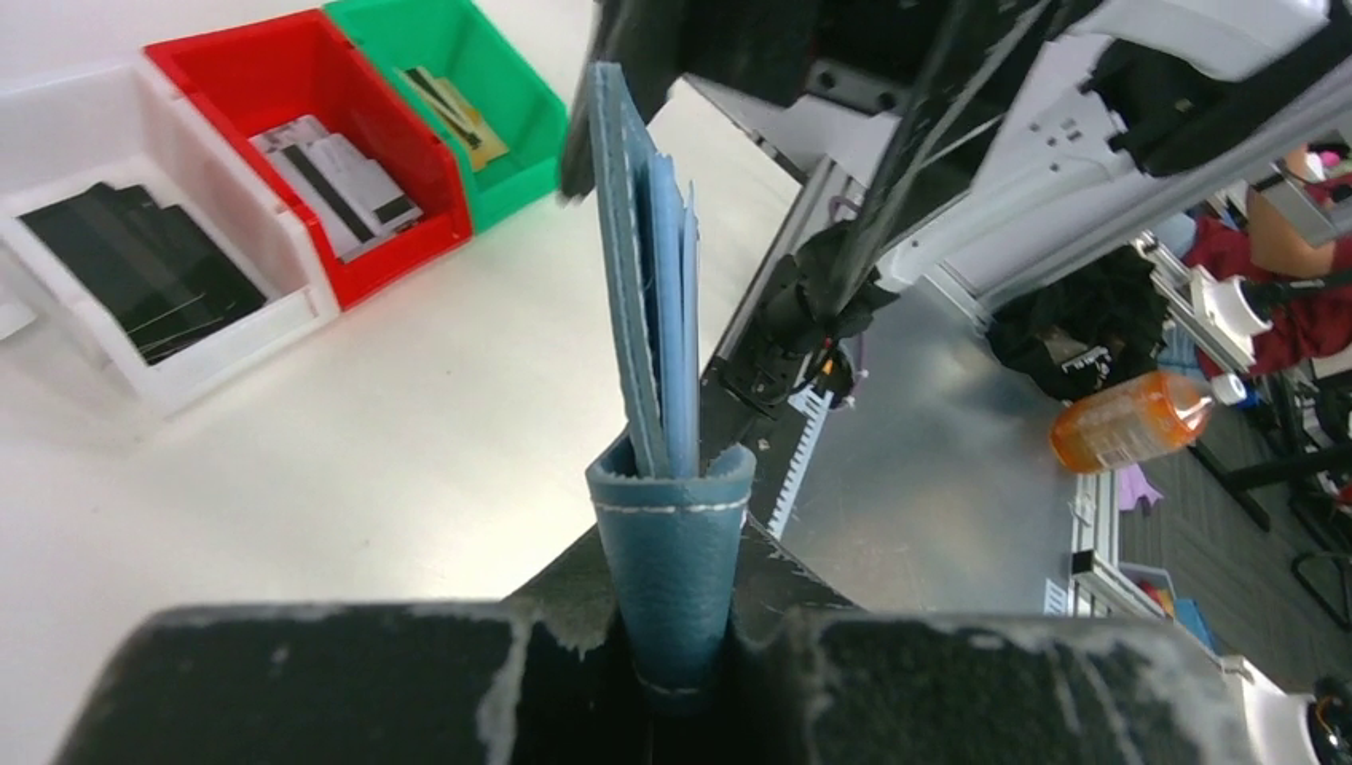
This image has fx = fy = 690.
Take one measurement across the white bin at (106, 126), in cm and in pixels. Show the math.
Actual span ≈ 12.9 cm
Opposite edges: (53, 311), (228, 148)
Span in pixels = sqrt((228 - 53)^2 + (311 - 148)^2) = 239 px
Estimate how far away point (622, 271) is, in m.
0.082
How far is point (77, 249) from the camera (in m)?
0.393
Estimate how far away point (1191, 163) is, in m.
0.450
